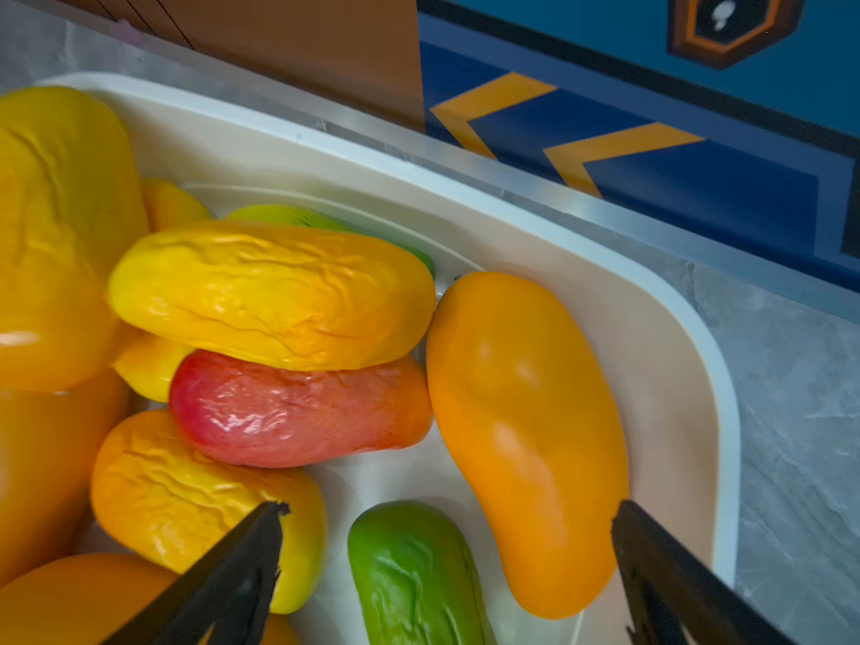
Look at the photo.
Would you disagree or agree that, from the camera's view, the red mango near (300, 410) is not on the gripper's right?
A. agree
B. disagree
A.
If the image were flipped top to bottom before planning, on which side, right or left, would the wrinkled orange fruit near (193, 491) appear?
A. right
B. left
B.
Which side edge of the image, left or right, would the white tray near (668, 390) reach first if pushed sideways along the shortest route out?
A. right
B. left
A.
